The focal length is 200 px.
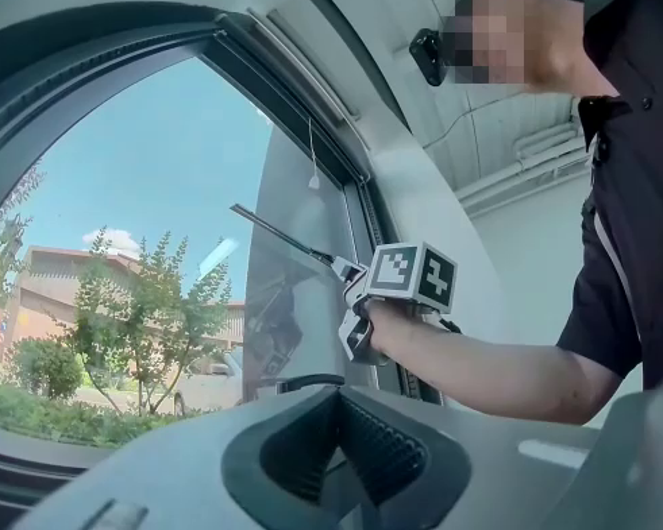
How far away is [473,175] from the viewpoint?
191.4cm

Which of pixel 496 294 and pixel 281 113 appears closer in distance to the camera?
pixel 496 294

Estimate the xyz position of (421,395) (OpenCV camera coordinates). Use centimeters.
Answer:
(21.7, 30.7, 39.8)

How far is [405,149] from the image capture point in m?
0.80

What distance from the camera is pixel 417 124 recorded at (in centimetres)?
131.1

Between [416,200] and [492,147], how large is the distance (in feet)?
6.14

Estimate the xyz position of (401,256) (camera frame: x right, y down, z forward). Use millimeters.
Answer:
(78, -10, 219)

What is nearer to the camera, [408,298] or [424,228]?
[408,298]

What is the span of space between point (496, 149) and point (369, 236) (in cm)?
213.0

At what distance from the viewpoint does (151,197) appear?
0.27 meters

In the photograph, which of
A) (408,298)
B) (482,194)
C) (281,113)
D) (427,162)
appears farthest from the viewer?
(482,194)

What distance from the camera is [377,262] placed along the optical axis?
0.799 ft

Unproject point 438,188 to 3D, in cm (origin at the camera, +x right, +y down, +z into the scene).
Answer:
(36.0, -26.9, 63.4)

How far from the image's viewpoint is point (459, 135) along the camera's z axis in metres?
1.54

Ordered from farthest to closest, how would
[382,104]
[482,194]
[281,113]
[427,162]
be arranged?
[482,194]
[382,104]
[427,162]
[281,113]

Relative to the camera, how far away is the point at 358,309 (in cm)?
25.3

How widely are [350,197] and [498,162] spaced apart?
7.108 ft

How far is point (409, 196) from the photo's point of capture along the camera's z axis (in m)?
0.69

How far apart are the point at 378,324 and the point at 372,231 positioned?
439 mm

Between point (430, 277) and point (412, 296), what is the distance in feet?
0.10

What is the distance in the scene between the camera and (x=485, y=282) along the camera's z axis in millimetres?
446

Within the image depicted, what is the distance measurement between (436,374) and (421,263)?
0.12 meters

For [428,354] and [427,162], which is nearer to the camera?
[428,354]
